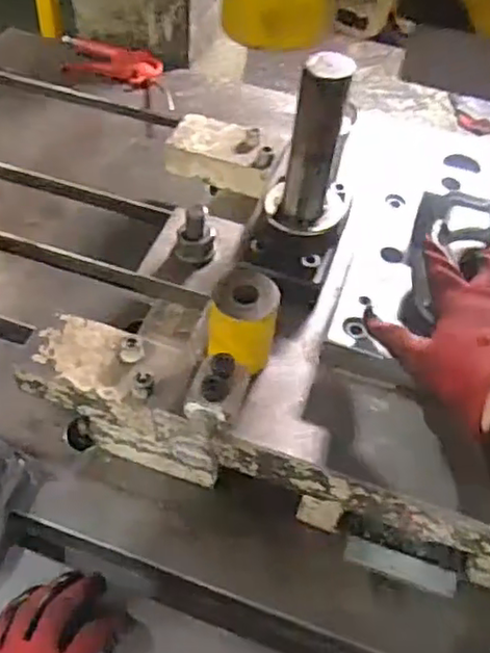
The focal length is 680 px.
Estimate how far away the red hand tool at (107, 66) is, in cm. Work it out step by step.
Opposite edges: (64, 42), (162, 62)
Actual span across the view ≈ 14.5 cm
Span in pixels = √((162 − 64)² + (62 − 42)²) = 100 px
Depth = focal length × actual span / span in pixels = 680 × 14.5 / 100 = 98.6 cm
